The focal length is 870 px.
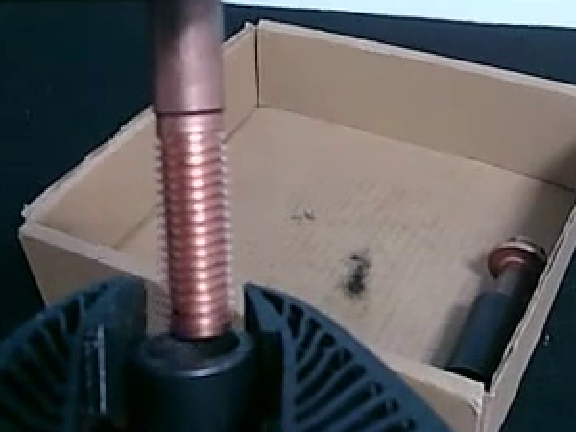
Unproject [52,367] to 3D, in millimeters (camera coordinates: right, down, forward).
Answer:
(-29, 19, 106)

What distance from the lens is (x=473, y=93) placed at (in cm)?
33.6

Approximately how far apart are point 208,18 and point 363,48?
0.251m

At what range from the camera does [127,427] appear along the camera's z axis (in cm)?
11.7

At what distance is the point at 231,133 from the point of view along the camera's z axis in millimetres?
381

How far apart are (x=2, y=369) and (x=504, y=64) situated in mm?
357

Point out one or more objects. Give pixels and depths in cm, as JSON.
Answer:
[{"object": "box", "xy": [411, 81], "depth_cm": 34.6}, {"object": "black sleeve", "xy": [191, 429], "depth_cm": 11.3}]

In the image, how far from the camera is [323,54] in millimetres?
360

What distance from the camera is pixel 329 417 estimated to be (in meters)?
0.101

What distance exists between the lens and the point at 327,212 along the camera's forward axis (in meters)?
0.334

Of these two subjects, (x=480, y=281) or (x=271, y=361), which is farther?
(x=480, y=281)

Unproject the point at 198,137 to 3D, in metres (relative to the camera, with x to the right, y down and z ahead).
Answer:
(-0.011, -0.010, 0.108)

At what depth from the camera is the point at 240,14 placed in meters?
0.476

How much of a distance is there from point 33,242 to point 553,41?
28.0cm

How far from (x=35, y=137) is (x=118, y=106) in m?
0.043

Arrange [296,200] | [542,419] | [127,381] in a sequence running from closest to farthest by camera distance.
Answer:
[127,381] → [542,419] → [296,200]

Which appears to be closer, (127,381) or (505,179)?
(127,381)

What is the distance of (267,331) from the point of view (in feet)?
0.390
